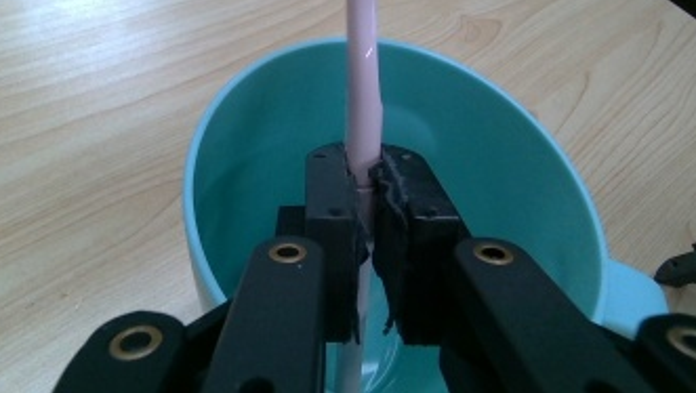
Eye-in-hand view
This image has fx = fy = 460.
Depth check: which is nearer the camera, the pale pink toothbrush at (364, 51) or the teal mug at (501, 167)? -> the pale pink toothbrush
Q: distance between the pale pink toothbrush at (364, 51) and the teal mug at (501, 167)? Measure in meters. -> about 0.054 meters
The spot at (251, 215) closer than the spot at (694, 122)? -> yes
is the spot at (62, 122) nearer to camera compared to the spot at (497, 305) -> no
what depth is the spot at (125, 137) at
Measure in meters. -> about 0.195 meters
